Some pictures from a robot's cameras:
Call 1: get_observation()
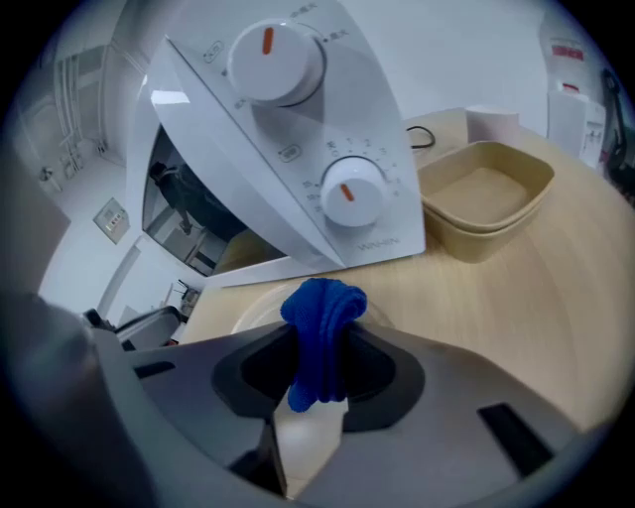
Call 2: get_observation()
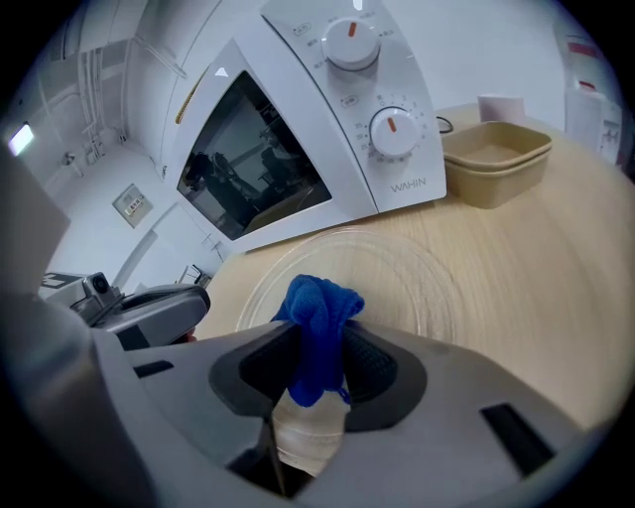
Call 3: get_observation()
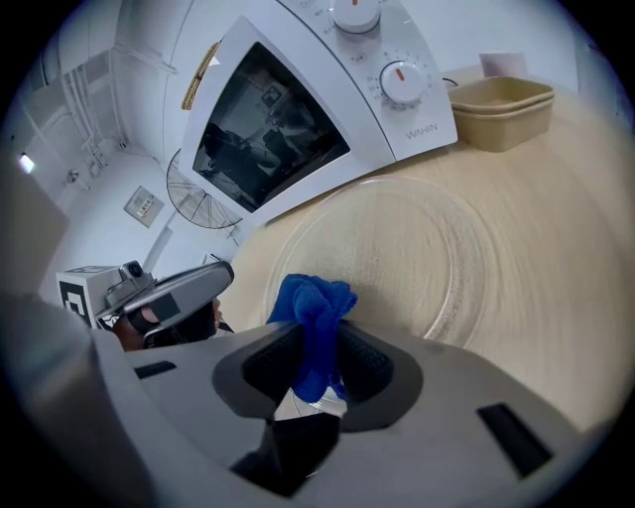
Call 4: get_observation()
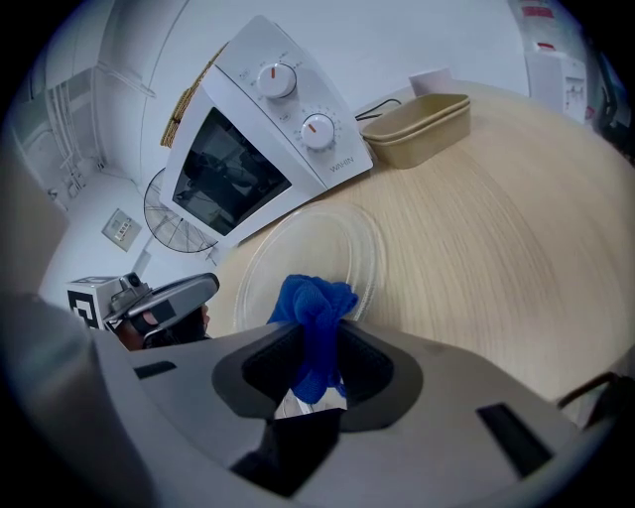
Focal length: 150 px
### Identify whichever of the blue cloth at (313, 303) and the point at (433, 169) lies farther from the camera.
point at (433, 169)

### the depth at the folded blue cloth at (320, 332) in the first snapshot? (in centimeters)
8.4

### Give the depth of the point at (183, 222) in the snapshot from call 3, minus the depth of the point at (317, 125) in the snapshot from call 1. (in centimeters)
185.7

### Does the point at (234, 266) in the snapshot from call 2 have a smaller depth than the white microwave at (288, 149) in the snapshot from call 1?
no

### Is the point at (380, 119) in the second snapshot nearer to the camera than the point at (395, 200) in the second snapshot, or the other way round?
point at (380, 119) in the second snapshot

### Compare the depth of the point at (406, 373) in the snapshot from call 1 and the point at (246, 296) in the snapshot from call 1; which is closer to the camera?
point at (406, 373) in the snapshot from call 1

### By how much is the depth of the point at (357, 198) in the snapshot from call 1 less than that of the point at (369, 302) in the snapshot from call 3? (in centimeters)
4.1

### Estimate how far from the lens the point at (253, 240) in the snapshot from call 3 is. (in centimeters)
39.9

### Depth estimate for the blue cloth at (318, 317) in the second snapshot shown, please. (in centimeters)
9.2

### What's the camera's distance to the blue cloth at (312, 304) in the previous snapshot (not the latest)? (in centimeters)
10.2

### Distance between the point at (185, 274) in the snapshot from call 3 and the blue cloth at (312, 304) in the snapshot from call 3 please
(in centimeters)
11.5

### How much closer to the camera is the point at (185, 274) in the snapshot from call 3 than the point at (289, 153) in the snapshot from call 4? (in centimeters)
6.4

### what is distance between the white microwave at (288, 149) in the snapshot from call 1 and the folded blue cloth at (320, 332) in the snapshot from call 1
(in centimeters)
10.8

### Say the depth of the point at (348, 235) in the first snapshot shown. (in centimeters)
12.0

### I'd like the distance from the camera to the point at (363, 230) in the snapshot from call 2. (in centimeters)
18.8

